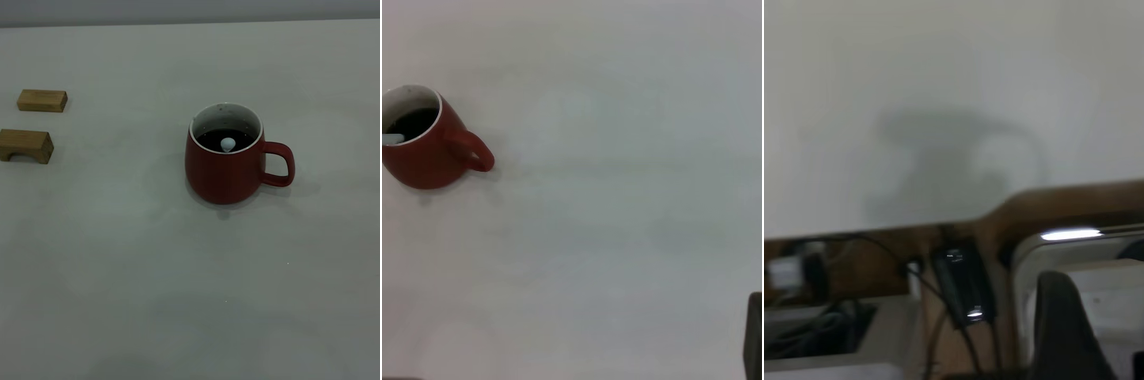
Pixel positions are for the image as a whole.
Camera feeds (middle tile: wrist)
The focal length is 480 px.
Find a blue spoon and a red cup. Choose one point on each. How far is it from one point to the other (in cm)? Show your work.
Blue spoon: at (385, 140), depth ≈ 50.4 cm
Red cup: at (427, 154), depth ≈ 50.8 cm
Offset in the image plane ≈ 4.4 cm
Depth offset = 50.8 − 50.4 = 0.4 cm
Distance = √(offset in the image plane² + depth offset²) = √(4.4² + 0.4²) = 4.4 cm
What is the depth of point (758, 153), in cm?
56.6
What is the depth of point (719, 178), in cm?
55.0
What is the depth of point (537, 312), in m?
0.478
